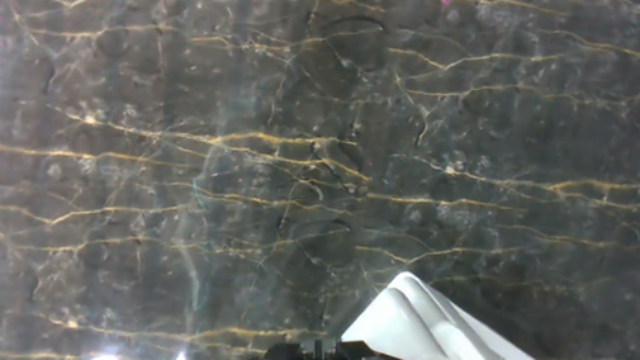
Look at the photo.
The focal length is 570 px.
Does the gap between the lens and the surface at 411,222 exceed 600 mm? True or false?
False.

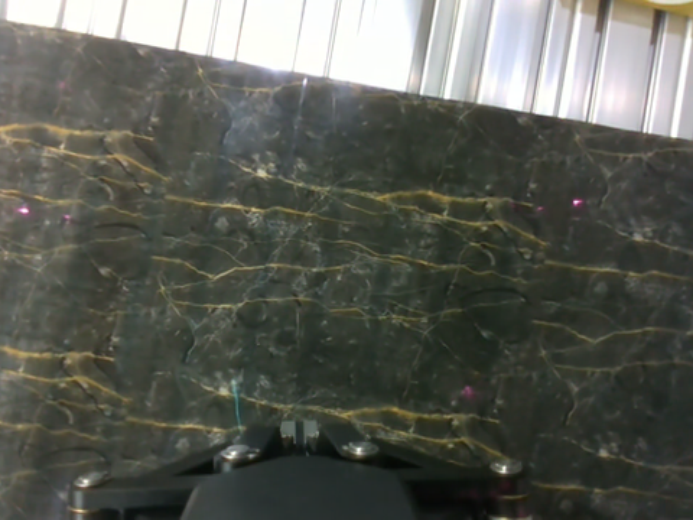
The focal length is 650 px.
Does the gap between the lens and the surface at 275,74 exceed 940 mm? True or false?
False.

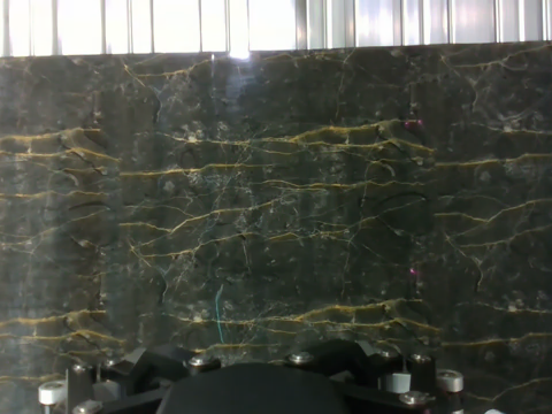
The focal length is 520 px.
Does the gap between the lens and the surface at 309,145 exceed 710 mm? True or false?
False.

